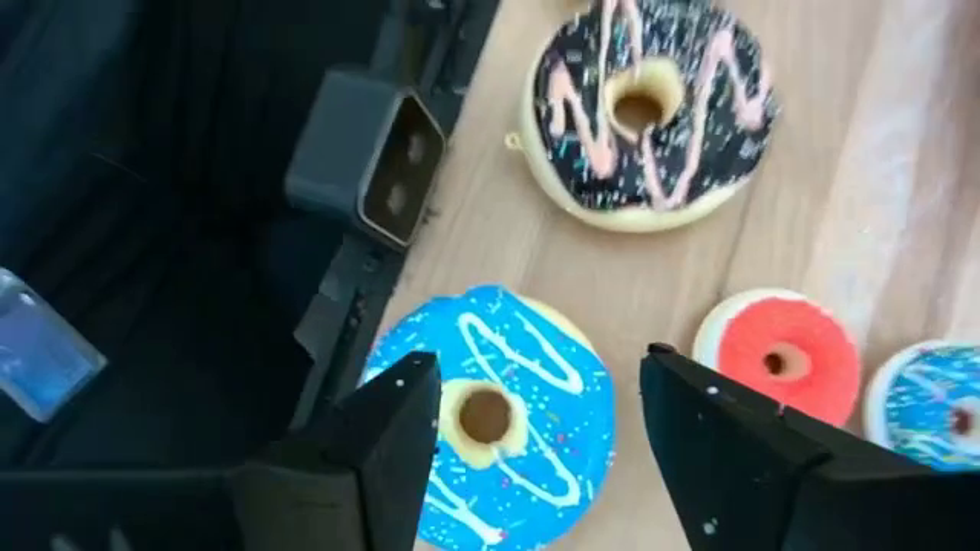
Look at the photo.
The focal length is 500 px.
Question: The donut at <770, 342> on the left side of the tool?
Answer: No.

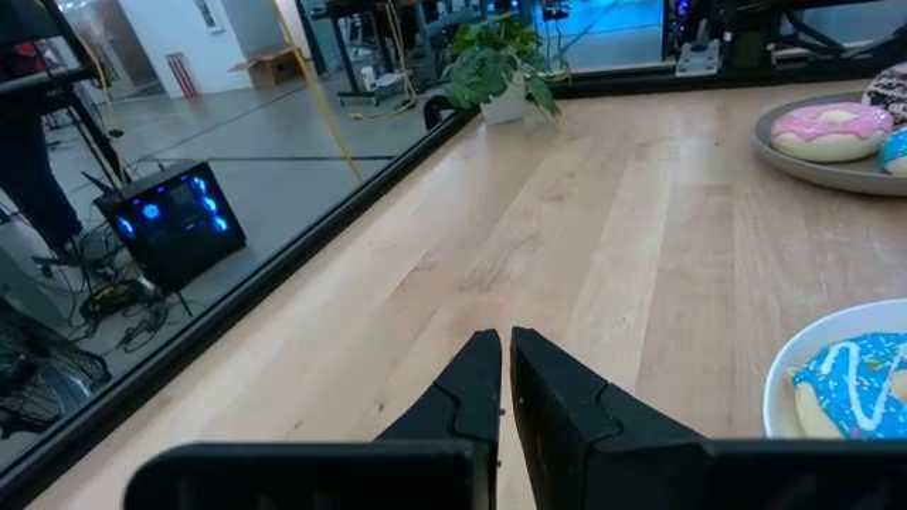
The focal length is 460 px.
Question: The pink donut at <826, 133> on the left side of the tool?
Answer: No.

